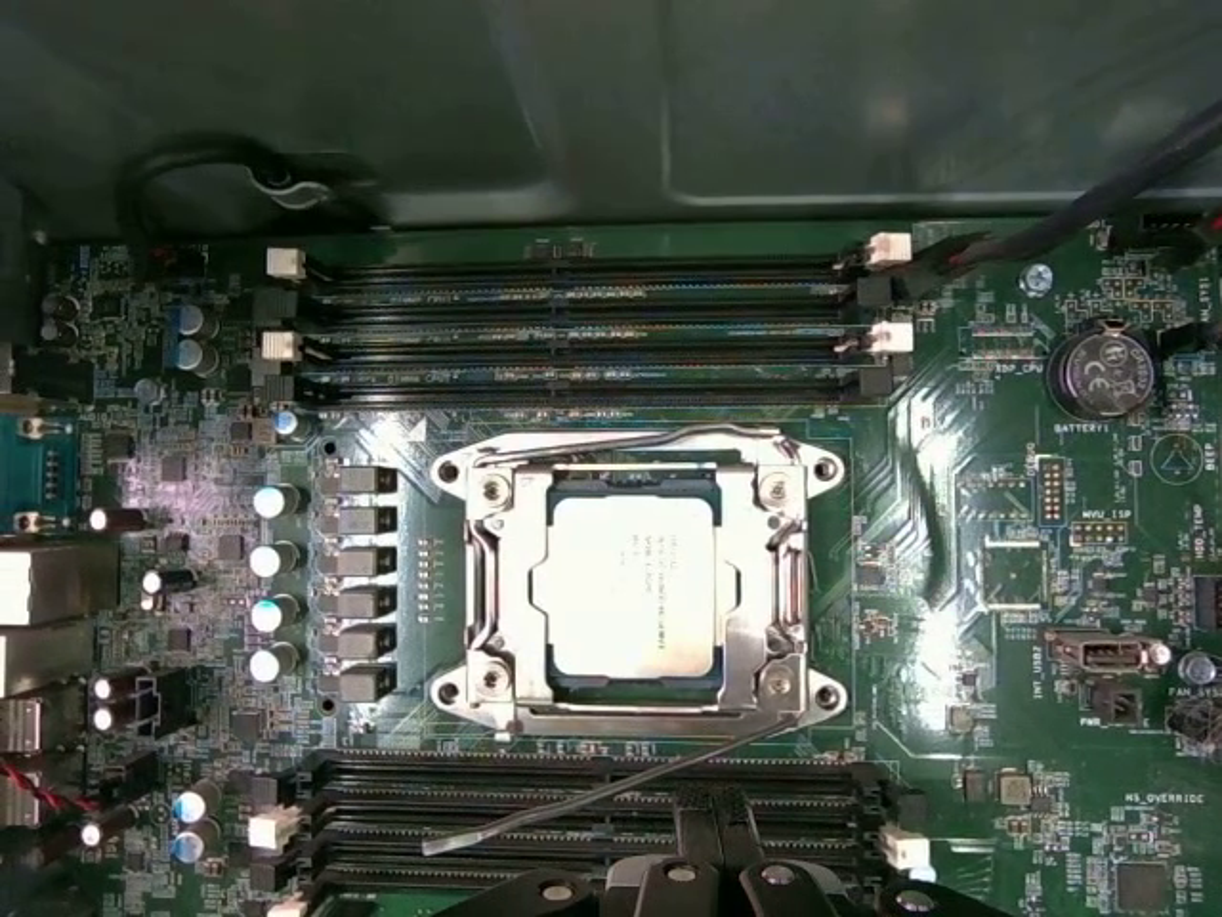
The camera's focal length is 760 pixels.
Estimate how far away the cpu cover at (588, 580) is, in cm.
18.0
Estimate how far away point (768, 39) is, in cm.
11.9
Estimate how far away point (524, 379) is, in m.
0.186
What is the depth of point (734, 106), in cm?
13.9
